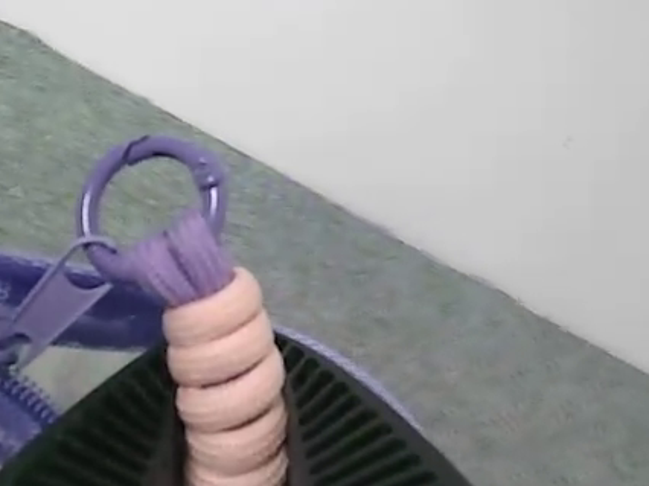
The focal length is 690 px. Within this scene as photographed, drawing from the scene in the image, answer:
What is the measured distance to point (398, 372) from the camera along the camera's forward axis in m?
0.438

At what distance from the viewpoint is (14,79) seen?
0.486 m

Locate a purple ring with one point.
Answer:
(150,194)

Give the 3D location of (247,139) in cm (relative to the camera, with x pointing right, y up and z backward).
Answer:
(-6.0, 8.1, -53.1)

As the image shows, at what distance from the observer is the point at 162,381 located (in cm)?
10.6

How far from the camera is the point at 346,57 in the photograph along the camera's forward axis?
0.473 m

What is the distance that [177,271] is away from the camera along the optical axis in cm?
10.2

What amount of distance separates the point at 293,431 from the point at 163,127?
17.62 inches

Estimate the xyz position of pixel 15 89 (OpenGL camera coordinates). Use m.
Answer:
(-0.222, 0.111, -0.480)

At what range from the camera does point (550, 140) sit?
1.534 ft

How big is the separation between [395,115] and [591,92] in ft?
0.417

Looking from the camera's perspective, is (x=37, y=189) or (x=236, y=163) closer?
(x=37, y=189)

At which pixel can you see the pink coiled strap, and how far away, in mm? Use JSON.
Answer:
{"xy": [227, 413], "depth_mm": 99}

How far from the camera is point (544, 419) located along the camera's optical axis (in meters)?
0.463

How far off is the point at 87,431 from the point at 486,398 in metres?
0.395

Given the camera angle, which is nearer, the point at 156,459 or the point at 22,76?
the point at 156,459

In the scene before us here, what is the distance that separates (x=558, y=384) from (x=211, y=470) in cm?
43.5

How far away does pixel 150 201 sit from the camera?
45.3 centimetres
